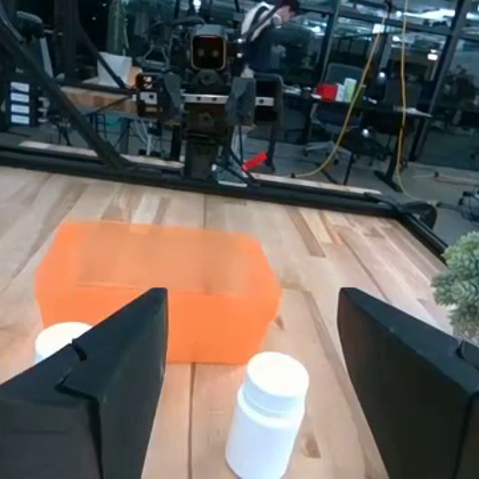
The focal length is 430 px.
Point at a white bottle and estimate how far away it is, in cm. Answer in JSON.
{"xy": [273, 390], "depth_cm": 23.0}
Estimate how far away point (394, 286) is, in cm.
52.8
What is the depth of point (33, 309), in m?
0.378
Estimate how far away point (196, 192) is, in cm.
74.8
